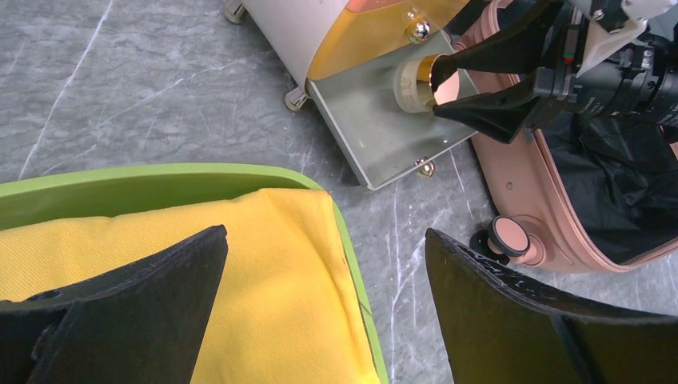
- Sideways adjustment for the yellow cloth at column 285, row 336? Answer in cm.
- That's 3.1cm to the left.
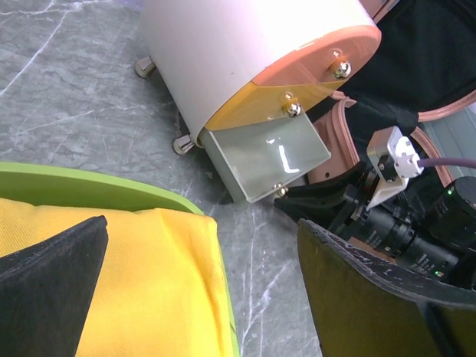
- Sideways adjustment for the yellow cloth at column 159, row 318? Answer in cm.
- That's 3.7cm to the left.
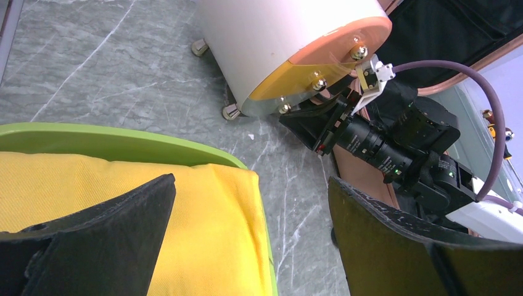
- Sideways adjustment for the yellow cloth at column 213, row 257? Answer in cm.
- That's 4.0cm to the left.
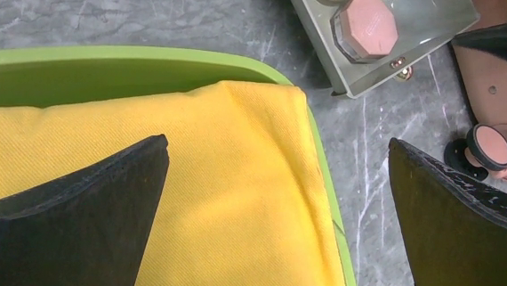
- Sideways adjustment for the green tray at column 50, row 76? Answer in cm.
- That's 13.1cm to the left.
